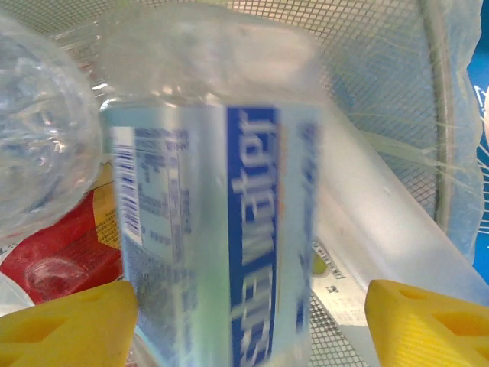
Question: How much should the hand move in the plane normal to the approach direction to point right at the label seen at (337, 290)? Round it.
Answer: Right: 4 cm; down: 3 cm

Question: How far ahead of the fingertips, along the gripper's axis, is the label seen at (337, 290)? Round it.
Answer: 3 cm

